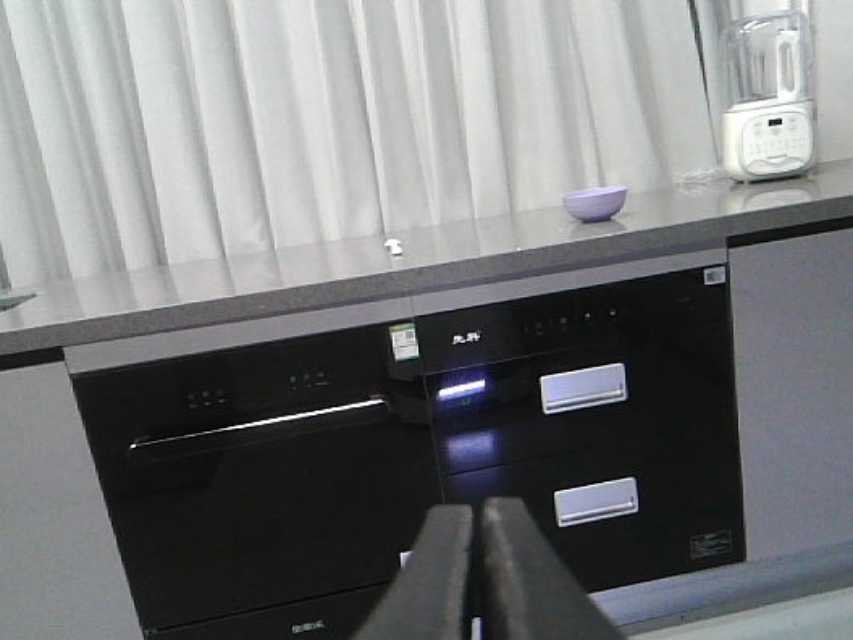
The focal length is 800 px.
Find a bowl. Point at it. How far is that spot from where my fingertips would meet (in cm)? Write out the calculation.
Where the fingertips would meet: at (474, 553), depth ≈ 12.0 cm
Bowl: at (598, 202), depth ≈ 155.5 cm
Ahead = object depth − fingertip depth = 155.5 − 12.0 = 143.5 cm
Right of the fingertips ≈ 24.4 cm
Down from the fingertips ≈ -32.3 cm
Total distance = √(ahead² + right² + down²) = √(143.5² + 24.4² + (-32.3)²) = 149.1 cm
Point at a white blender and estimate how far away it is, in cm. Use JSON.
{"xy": [768, 47], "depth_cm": 180.6}
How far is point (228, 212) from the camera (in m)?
1.918
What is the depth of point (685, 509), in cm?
158.8
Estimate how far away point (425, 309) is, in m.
1.404
